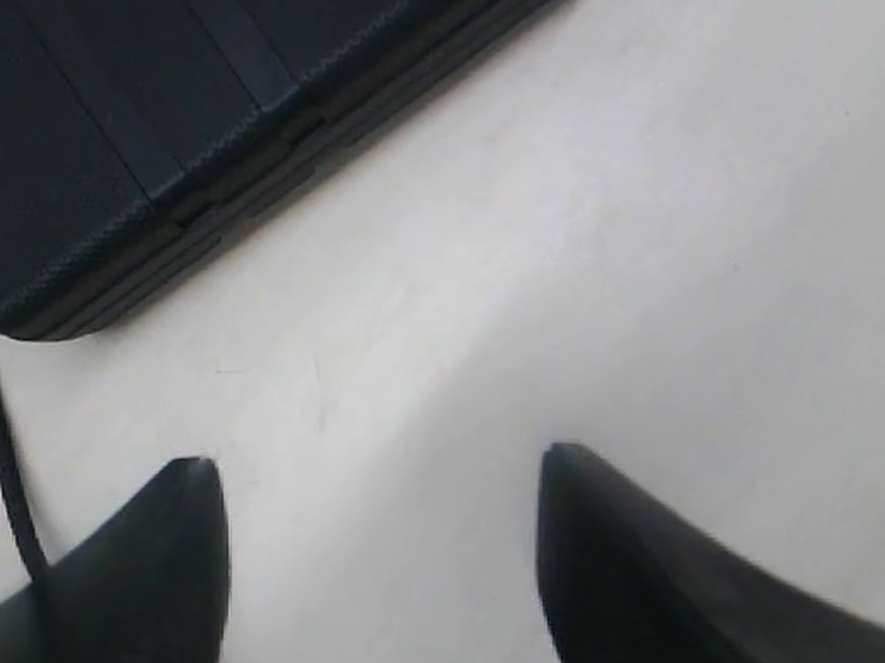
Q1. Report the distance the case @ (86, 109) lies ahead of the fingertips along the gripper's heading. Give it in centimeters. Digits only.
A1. 12.6

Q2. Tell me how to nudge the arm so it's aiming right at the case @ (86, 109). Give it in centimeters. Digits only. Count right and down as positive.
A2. [-7.7, -4.7]

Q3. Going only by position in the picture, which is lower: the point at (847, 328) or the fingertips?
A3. the fingertips

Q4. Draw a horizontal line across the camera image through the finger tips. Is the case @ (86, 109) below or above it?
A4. above

